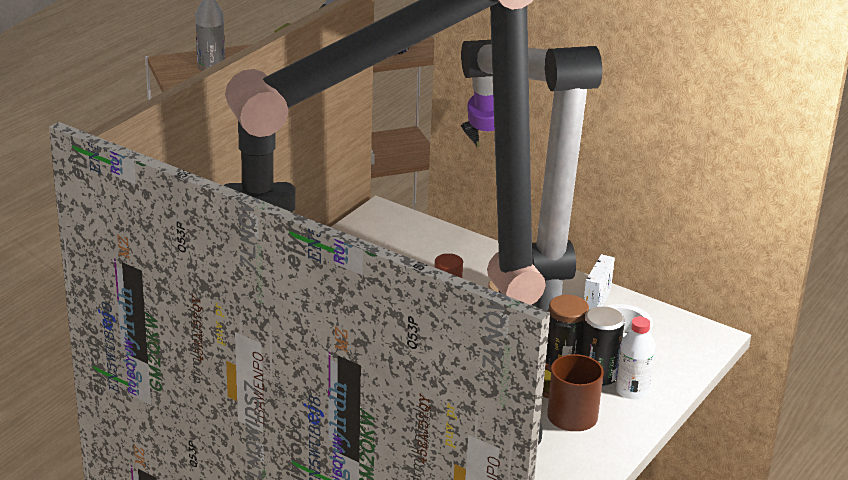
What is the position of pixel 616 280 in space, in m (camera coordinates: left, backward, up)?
(-0.386, -3.196, -0.081)

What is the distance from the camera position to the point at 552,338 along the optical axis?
267.0cm

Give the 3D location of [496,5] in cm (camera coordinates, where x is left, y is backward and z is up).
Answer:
(-10.4, -229.7, 33.8)

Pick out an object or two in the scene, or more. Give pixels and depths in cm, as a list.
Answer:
- bottle (636, 360): 259.0 cm
- mug (574, 392): 251.4 cm

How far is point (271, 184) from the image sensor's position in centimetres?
230.1

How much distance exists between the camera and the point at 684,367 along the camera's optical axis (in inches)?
106.79

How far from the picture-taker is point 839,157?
5251mm

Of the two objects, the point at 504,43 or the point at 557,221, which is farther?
the point at 557,221

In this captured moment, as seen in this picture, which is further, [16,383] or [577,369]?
[16,383]

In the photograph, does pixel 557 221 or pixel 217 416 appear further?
pixel 557 221

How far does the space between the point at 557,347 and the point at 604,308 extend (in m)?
0.106

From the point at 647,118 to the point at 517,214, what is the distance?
23.58 inches

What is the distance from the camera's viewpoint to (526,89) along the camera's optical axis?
2.380 m

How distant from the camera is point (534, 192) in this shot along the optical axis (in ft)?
10.553

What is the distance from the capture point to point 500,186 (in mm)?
2472

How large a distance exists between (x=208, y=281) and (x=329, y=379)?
228mm

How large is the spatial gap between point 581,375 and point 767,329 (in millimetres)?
603

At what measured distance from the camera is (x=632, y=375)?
8.552 feet
